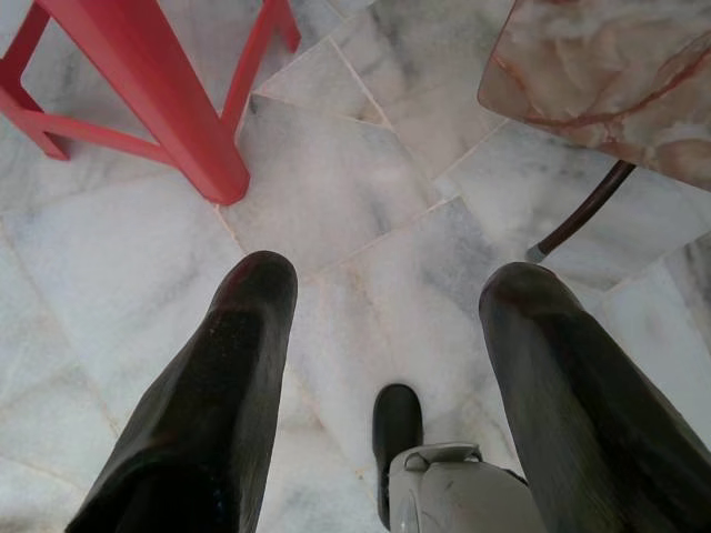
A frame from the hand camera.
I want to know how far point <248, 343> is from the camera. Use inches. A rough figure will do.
3 in.
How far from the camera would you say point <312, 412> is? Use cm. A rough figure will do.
64 cm.
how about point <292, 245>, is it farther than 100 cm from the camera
No.
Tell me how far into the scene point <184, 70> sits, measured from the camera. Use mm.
477 mm.
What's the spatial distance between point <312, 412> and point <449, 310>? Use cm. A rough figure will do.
25 cm.
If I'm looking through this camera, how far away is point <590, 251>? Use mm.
695 mm.
